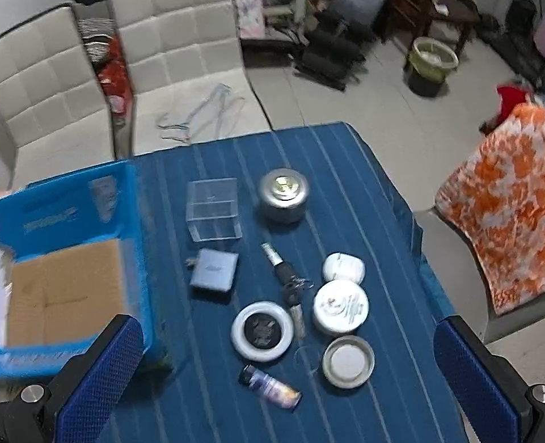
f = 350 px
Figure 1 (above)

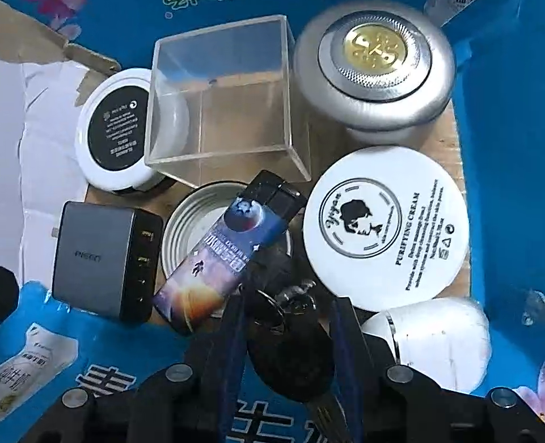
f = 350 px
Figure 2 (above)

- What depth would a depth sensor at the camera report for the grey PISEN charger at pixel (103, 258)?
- 159mm.
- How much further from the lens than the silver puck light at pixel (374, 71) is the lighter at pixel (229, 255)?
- 20mm.
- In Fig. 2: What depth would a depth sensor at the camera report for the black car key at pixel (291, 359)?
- 115mm.
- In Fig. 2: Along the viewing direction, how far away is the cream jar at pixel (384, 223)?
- 125mm.
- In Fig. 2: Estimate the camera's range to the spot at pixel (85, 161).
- 178mm.
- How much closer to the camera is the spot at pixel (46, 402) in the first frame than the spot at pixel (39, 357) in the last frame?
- 88mm.
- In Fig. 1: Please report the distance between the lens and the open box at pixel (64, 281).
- 475mm.
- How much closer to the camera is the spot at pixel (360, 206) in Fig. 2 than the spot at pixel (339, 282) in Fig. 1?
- 311mm.
